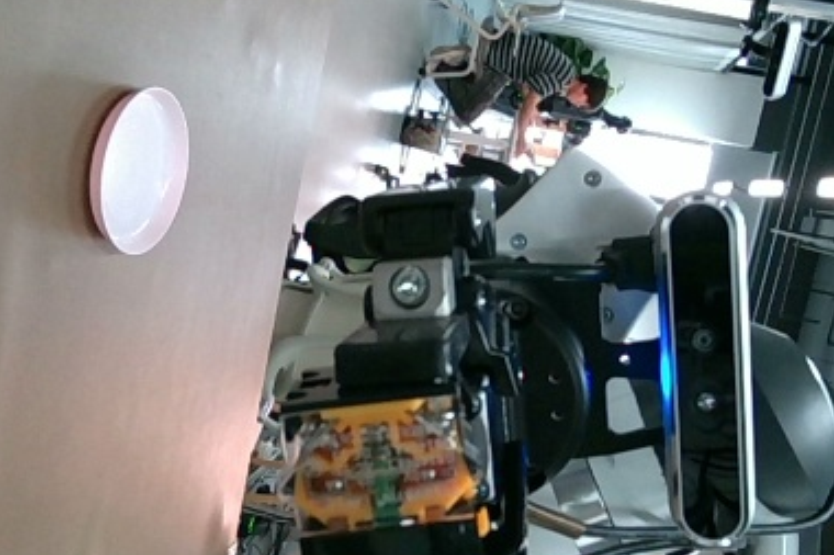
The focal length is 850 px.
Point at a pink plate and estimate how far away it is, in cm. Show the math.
Position in the image: (143, 141)
Edges: (139, 91), (139, 253)
Size in pixels = 253 - 91 = 162 px
Real size ≈ 18.6 cm
Distance from the camera = focal length · real size / size in pixels = 850 · 18.6 / 162 = 97.6 cm
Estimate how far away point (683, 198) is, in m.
0.279
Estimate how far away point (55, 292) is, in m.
0.862
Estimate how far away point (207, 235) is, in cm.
120.6
